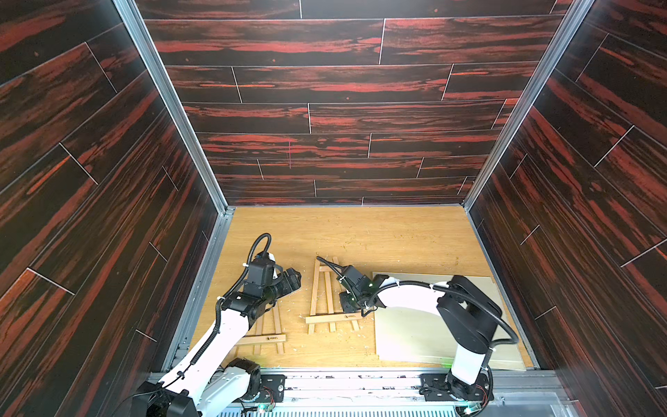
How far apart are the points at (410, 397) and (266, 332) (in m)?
0.482
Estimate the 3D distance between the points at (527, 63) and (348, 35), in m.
0.559
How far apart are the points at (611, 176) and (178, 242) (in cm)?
126.9
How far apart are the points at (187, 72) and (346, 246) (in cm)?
81.3
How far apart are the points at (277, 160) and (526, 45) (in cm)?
88.5
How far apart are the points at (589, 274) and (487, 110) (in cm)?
59.3
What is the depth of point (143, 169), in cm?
74.6
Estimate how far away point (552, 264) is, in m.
0.770
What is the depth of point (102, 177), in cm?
61.1
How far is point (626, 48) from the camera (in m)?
0.568
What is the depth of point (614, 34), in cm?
60.6
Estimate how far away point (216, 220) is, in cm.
123.1
